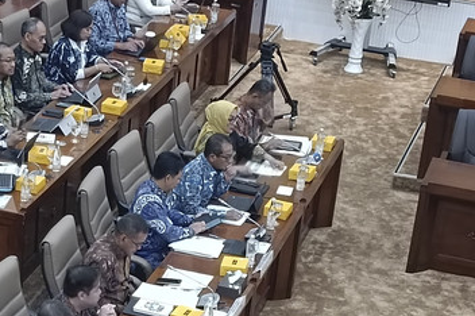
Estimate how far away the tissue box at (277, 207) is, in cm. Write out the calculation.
Opposite edges: (263, 205), (291, 213)
Actual span parallel to the image plane: about 19.1 cm
Apparent span = sqrt((291 - 263)^2 + (213 - 205)^2) = 29 px
Focal length: about 1300 px
Depth = focal length * actual span / apparent span = 1300 * 19.1 / 29 = 856.2 cm
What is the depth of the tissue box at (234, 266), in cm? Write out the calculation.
Opposite edges: (219, 265), (249, 265)
Actual span parallel to the image plane: about 17.3 cm
Apparent span = 249 - 219 = 30 px
Depth = focal length * actual span / apparent span = 1300 * 17.3 / 30 = 749.7 cm
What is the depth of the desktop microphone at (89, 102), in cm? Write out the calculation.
Opposite edges: (88, 87), (99, 124)
Actual span parallel to the image plane: about 28.7 cm
Apparent span = sqrt((99 - 88)^2 + (124 - 87)^2) = 39 px
Depth = focal length * actual span / apparent span = 1300 * 28.7 / 39 = 956.7 cm
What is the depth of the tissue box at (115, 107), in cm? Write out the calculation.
Opposite edges: (100, 106), (127, 106)
Actual span parallel to the image plane: about 20.4 cm
Apparent span = 127 - 100 = 27 px
Depth = focal length * actual span / apparent span = 1300 * 20.4 / 27 = 982.2 cm
